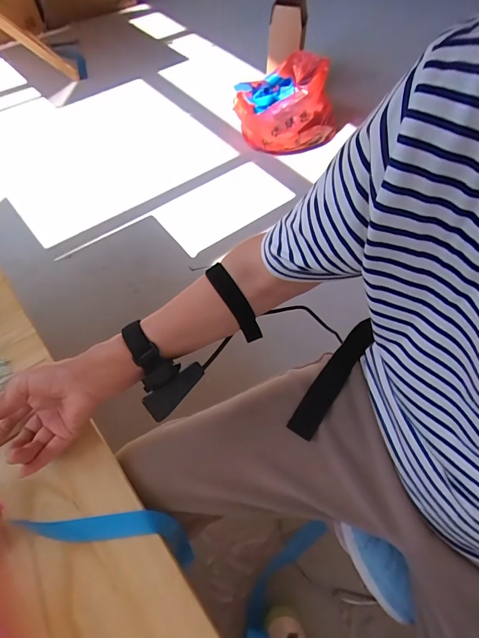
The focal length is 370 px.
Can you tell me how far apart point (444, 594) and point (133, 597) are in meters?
0.31

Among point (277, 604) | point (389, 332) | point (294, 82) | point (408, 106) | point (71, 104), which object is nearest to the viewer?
point (408, 106)

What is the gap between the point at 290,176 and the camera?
4.940ft

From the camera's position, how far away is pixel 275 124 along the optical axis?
139.4cm

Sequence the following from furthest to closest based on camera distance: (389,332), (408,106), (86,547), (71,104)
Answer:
1. (71,104)
2. (86,547)
3. (389,332)
4. (408,106)

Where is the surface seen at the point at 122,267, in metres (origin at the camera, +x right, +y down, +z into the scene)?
(-0.405, -0.179, 1.299)

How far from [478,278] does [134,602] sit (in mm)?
420

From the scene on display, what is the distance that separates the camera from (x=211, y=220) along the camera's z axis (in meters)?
1.58

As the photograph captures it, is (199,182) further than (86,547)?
Yes

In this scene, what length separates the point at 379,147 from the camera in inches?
8.52

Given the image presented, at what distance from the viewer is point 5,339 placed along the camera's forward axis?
0.52 metres

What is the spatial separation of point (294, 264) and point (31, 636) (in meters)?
0.43

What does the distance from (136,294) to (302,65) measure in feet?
3.43

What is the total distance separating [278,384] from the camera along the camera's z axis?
50.2cm

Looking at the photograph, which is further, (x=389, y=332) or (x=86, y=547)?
(x=86, y=547)

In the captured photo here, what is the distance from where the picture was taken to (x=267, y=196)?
5.229 feet

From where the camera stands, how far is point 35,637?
0.36 m

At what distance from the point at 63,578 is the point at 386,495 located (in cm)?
35.3

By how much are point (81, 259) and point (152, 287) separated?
10.95 inches

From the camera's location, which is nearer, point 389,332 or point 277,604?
point 389,332

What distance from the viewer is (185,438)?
0.46 meters

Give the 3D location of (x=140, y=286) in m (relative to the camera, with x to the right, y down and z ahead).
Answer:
(-0.322, -0.106, 1.215)

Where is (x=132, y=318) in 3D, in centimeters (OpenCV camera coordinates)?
(-35.7, -0.3, 125.1)
